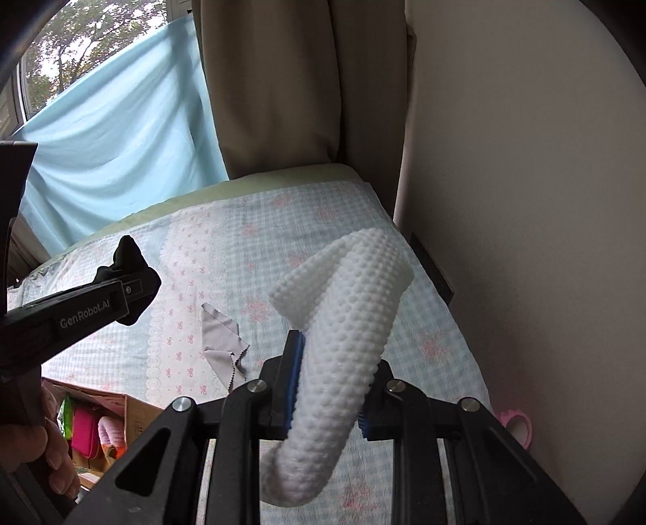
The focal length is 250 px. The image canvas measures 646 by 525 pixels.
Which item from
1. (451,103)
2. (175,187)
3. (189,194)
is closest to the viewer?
(451,103)

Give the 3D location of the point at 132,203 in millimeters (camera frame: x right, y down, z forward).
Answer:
(-834, -320, 810)

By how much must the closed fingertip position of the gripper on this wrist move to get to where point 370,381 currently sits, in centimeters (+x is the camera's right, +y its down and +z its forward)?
(1.5, -0.1, -5.2)

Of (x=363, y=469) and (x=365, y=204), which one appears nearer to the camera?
(x=363, y=469)

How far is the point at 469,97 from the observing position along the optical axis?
340 mm

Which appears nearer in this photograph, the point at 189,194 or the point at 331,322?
the point at 331,322

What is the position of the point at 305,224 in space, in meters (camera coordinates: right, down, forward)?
(-0.039, -0.112, 0.527)

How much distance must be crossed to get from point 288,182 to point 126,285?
0.578 metres

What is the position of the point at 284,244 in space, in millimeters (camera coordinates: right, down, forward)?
(-80, -65, 496)

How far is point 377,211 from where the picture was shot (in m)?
0.539

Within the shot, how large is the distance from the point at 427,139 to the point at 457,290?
1.331 feet

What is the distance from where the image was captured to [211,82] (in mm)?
457

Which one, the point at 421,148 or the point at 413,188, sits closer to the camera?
the point at 421,148

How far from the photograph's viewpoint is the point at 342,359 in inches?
3.07

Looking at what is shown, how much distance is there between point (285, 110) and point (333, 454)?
0.712 metres

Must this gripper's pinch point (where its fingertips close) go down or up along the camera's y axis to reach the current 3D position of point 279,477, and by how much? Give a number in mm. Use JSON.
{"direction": "down", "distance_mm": 27}

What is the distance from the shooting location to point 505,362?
0.411 meters

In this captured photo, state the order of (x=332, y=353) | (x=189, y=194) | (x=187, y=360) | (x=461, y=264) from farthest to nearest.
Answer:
(x=189, y=194) → (x=461, y=264) → (x=187, y=360) → (x=332, y=353)

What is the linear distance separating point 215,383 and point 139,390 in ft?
0.551

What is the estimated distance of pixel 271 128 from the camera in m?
0.598

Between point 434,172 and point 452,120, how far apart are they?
0.160m

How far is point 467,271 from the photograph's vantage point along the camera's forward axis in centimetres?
52.6

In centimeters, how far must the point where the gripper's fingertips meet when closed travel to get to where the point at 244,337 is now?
28.9

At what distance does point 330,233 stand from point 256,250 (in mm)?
155

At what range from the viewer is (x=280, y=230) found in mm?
519

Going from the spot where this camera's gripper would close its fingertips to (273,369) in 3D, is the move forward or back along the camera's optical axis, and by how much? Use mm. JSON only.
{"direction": "back", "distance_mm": 41}

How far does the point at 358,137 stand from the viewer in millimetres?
656
